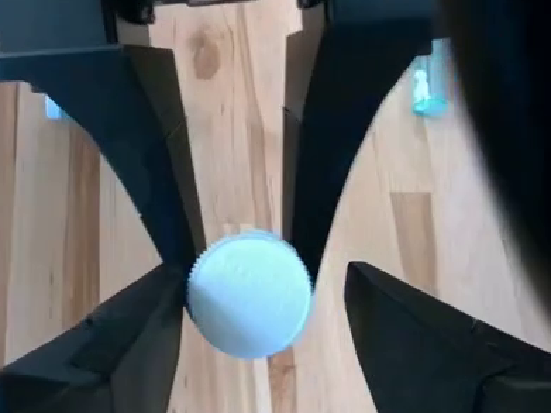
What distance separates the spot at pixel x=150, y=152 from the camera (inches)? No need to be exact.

4 inches

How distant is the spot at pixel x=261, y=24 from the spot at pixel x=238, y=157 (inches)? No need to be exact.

4 inches

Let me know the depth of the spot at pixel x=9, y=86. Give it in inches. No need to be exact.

9 inches

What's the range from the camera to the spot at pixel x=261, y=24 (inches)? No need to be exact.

12 inches

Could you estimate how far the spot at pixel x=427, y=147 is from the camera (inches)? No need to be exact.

13 inches

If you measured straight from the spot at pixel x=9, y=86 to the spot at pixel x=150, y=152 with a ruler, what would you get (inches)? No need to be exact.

8 inches

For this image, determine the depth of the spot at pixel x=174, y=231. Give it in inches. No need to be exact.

4 inches

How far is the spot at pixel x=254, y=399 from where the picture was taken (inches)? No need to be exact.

10 inches

